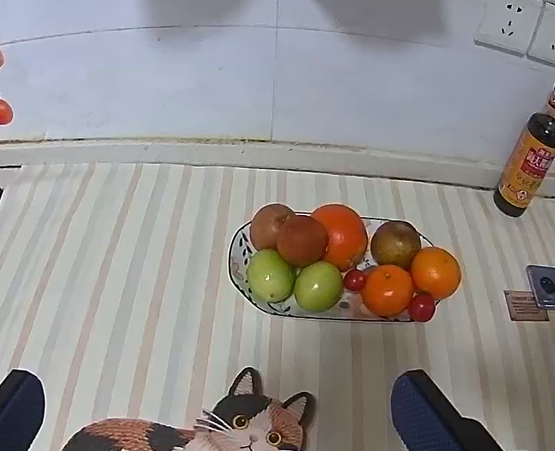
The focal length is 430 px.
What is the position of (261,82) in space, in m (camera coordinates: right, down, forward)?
(-0.017, -0.194, 0.555)

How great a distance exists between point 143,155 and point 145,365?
338mm

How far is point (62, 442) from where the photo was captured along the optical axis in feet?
1.189

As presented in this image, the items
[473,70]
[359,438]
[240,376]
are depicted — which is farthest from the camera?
[473,70]

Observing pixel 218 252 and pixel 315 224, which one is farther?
pixel 218 252

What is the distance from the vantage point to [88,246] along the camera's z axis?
20.96 inches

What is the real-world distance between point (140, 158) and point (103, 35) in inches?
8.29

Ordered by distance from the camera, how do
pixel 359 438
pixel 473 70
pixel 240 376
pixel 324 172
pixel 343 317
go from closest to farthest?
pixel 359 438
pixel 240 376
pixel 343 317
pixel 473 70
pixel 324 172

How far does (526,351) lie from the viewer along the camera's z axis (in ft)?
1.570

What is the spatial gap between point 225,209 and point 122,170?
0.186 meters

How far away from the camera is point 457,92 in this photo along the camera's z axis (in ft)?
1.814

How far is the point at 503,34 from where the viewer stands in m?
0.472

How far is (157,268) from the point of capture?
52.0cm

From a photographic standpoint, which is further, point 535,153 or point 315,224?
point 535,153

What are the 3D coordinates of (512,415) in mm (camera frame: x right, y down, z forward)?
(293, 219, 421)

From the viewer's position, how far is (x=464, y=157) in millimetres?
645

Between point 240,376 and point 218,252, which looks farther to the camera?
point 218,252

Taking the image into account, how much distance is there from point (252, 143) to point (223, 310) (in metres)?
0.262

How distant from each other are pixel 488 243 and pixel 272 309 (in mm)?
357

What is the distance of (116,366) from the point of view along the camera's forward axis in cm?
42.9

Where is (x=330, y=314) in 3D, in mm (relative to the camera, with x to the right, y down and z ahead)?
(62, 101, 477)

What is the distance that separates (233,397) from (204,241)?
0.701ft

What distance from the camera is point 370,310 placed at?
19.12 inches
